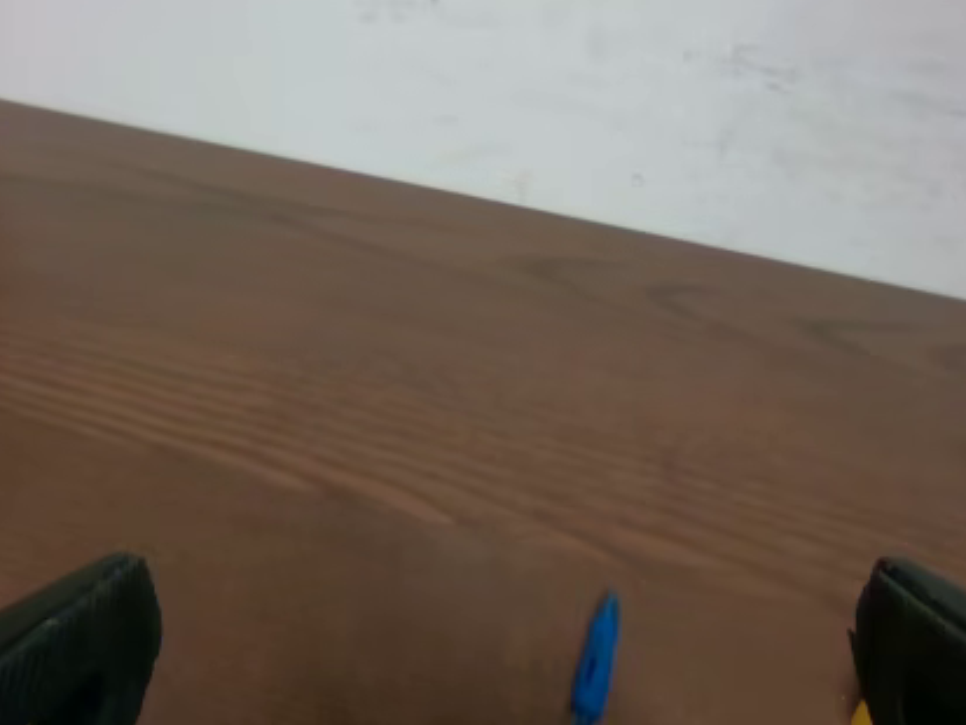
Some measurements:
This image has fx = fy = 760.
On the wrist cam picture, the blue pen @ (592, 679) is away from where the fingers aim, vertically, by 0.157 m down.
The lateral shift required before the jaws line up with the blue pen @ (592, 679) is 0.033 m to the right.
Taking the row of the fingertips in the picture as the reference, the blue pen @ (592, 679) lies below it.
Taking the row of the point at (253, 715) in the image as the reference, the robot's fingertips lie above it.
